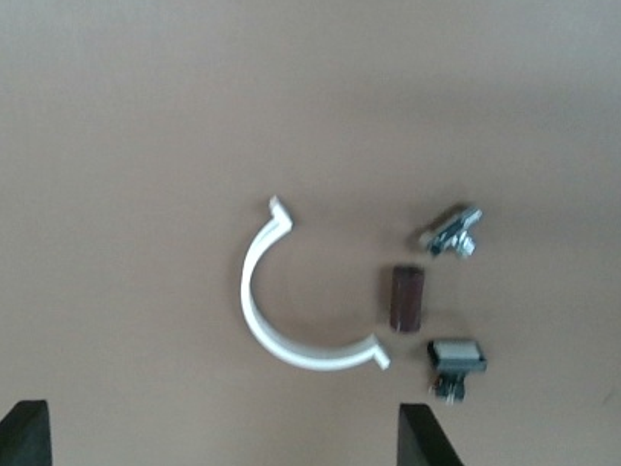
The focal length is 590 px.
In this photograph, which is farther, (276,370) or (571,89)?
(276,370)

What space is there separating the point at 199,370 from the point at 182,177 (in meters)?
0.203

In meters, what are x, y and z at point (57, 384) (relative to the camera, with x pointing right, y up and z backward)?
(-0.265, -0.158, -0.602)

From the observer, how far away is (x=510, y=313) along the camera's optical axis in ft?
2.003

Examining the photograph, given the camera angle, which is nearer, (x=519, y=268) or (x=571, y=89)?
(x=571, y=89)

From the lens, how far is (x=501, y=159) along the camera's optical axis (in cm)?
55.8

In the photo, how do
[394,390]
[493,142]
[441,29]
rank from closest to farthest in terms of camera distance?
[441,29], [493,142], [394,390]

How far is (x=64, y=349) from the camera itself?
59.0cm

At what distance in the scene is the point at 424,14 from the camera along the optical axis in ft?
1.677

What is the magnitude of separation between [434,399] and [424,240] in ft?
0.603

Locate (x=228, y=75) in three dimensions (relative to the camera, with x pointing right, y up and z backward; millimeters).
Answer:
(-73, 139, -515)

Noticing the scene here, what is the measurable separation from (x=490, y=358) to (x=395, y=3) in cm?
36.2

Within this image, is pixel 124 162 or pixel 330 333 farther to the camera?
pixel 330 333

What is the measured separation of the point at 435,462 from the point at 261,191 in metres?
0.441

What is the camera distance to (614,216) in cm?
58.4

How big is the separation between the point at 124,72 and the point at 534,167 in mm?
384

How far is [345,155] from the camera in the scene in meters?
0.546

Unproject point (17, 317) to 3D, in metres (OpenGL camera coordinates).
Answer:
(-0.295, -0.085, -0.575)

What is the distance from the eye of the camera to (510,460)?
0.668 meters

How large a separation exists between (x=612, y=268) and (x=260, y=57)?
1.303ft

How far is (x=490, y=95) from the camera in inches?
21.19

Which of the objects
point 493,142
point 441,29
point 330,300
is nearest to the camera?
point 441,29

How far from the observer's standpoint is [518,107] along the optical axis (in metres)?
0.544
